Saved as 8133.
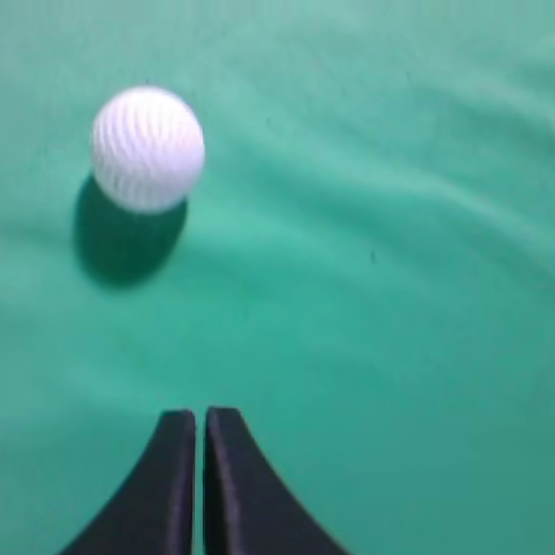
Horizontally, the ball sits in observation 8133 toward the left.
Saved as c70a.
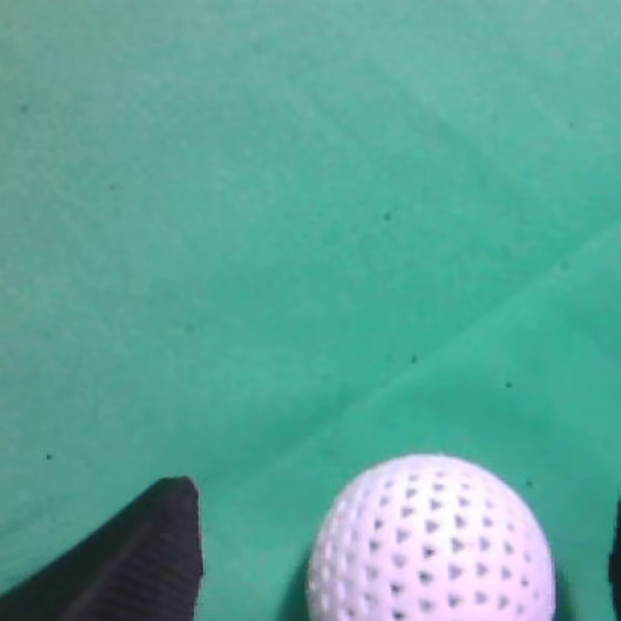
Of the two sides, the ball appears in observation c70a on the right.
